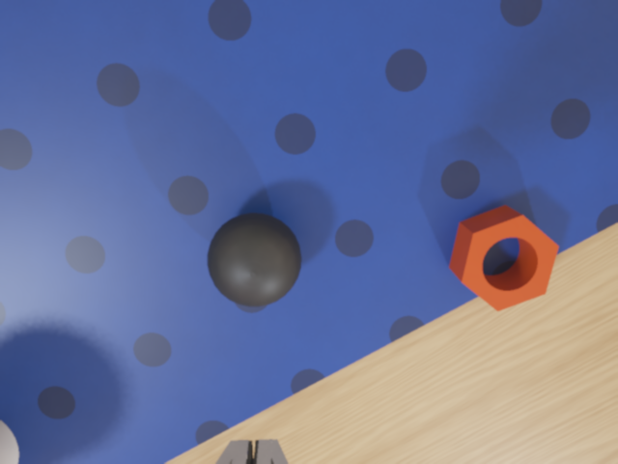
* **depth at point x=56, y=289:** 273 mm
* **straight-line distance the nut @ x=519, y=275 to the ball @ x=254, y=259:** 123 mm
* **distance point x=56, y=289 to point x=346, y=449:** 162 mm
* **range point x=234, y=114 to point x=496, y=344:** 167 mm
* **the nut @ x=519, y=275 camera distance:** 270 mm
* **point x=234, y=114 z distance from camera:** 256 mm
* **Distance (point x=42, y=12, point x=135, y=253):** 107 mm
* **depth to the ball @ x=254, y=259:** 233 mm
